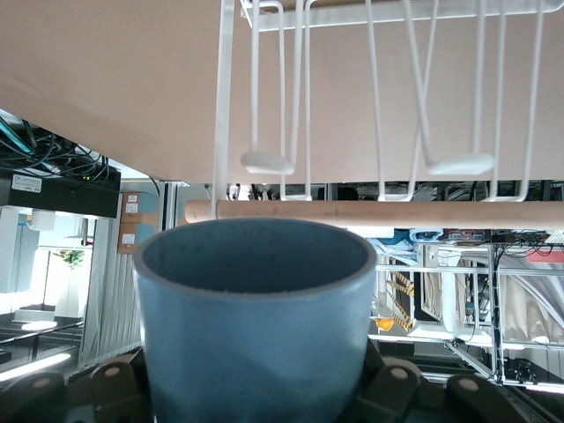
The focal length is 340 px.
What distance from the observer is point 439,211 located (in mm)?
168

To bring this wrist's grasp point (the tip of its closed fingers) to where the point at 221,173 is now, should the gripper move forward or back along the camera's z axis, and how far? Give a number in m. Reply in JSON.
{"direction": "forward", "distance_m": 0.029}

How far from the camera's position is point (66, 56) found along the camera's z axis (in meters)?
0.35

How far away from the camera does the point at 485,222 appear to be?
166 mm

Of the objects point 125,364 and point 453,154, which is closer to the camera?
point 125,364

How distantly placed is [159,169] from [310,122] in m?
0.45

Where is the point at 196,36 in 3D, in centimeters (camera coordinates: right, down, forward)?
(-8.0, -16.3, 30.9)

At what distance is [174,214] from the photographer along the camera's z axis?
3.107 ft

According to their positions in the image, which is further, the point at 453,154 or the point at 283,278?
the point at 453,154

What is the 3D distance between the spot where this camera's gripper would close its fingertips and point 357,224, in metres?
0.07

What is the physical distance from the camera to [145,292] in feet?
0.29

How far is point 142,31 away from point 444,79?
30.8 centimetres

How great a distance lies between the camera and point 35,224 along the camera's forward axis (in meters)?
0.77

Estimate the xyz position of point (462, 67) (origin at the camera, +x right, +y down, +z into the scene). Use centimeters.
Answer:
(18.0, -15.0, 34.3)

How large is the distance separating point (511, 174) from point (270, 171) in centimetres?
77.0

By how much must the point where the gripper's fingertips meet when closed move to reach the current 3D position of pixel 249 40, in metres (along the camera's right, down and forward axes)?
(-0.022, -0.222, 0.146)

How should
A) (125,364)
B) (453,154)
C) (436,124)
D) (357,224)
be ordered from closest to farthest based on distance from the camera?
(125,364)
(357,224)
(436,124)
(453,154)

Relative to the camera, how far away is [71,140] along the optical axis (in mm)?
608

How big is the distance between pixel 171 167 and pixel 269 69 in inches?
19.06

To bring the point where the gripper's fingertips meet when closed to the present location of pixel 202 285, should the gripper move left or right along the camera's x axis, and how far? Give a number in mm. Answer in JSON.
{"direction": "left", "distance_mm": 22}

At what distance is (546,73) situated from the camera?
350 millimetres

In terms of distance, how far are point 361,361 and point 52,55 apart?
411 millimetres

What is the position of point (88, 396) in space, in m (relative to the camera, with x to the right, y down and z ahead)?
(-0.058, 0.054, 0.101)

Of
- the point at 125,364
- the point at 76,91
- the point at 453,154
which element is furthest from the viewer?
the point at 453,154

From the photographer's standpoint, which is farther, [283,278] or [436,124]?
[436,124]

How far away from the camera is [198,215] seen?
0.608 feet

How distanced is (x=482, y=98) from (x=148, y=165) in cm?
64.4
